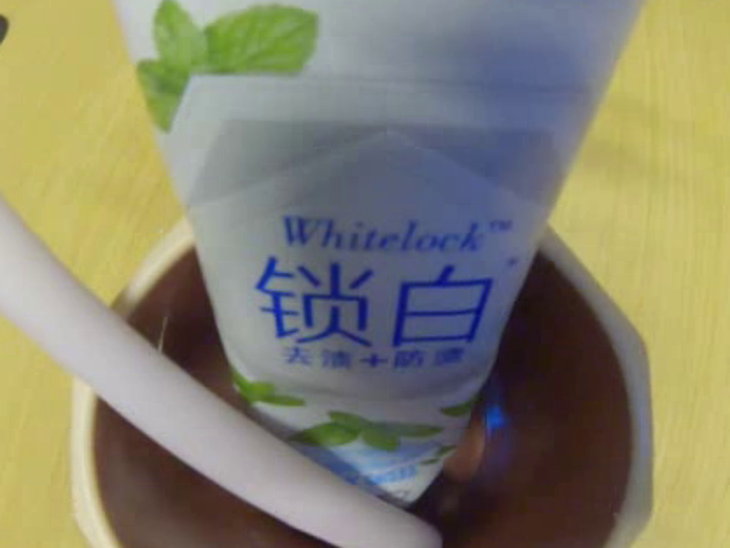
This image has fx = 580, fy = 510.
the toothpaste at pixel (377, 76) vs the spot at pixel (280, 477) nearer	The toothpaste at pixel (377, 76)
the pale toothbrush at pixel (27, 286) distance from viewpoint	56 mm
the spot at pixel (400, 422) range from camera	83 mm
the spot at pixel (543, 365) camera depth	84 mm
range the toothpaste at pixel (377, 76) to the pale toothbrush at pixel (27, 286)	45 mm
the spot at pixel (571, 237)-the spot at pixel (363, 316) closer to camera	The spot at pixel (363, 316)
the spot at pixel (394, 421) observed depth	83 mm
